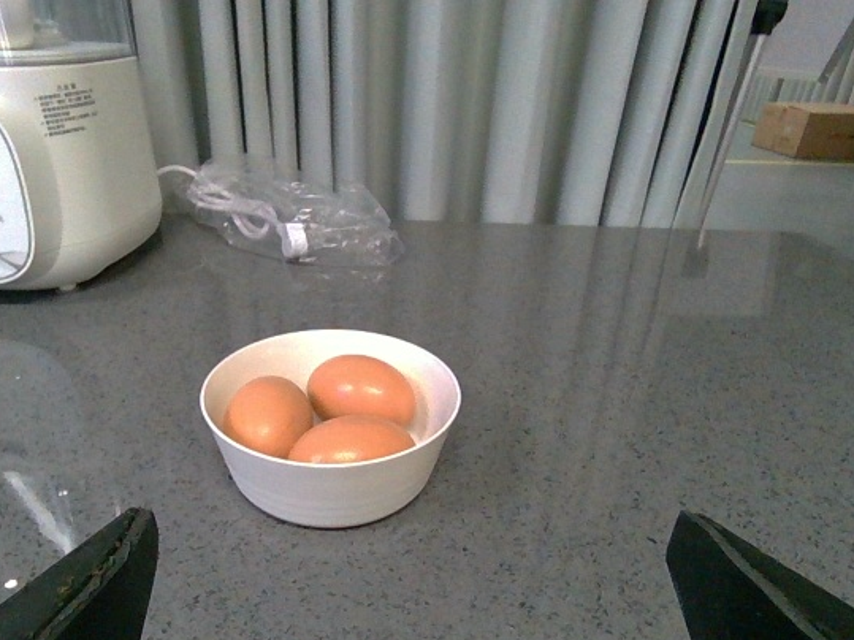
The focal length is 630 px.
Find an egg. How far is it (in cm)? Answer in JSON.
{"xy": [344, 439], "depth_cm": 26.2}
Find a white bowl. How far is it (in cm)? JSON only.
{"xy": [298, 491], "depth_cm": 25.5}
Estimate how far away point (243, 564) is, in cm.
26.0
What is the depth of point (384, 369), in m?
0.32
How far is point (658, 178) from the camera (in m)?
0.66
